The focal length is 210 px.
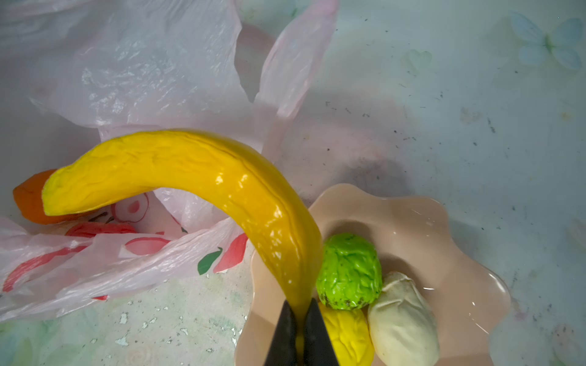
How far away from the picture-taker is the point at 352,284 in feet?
0.609

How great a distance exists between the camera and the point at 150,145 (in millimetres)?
89

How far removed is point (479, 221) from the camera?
268mm

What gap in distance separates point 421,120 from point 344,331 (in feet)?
0.880

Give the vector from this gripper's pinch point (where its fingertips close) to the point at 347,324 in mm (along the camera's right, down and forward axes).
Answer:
(47, 67, 98)

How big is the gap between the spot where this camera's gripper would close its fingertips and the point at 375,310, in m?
0.145

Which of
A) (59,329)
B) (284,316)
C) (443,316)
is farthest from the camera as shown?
(59,329)

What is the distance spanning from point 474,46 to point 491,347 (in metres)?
0.381

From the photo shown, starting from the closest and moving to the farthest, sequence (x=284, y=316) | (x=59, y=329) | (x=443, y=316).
(x=284, y=316) → (x=443, y=316) → (x=59, y=329)

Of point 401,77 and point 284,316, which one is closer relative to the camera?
point 284,316

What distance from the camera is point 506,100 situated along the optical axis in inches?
11.47

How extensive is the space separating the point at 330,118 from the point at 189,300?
29.1 centimetres

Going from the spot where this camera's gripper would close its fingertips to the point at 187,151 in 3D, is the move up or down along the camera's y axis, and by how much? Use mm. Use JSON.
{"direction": "up", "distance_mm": 66}

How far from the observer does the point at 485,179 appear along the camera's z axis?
27.6 centimetres

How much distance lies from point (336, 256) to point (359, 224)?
6.2 centimetres

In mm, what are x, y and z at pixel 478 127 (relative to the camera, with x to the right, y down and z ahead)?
(251, -83, 286)

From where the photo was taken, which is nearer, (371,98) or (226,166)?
(226,166)

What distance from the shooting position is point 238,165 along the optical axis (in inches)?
3.35

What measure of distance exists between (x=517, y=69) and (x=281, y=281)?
0.437 meters

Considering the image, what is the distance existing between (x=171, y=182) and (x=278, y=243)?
55 mm

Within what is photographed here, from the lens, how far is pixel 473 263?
0.669 feet

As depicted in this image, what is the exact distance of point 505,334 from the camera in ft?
0.818

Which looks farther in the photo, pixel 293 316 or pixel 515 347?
pixel 515 347

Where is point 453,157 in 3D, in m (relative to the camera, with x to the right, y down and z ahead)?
(0.211, -0.042, 0.280)

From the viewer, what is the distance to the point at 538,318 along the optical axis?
25.1 cm

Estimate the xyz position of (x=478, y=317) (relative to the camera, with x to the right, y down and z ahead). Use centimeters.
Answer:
(17.8, 11.7, 20.3)

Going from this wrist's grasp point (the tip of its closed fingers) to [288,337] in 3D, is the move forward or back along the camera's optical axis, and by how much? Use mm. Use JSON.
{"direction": "back", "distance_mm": 25}
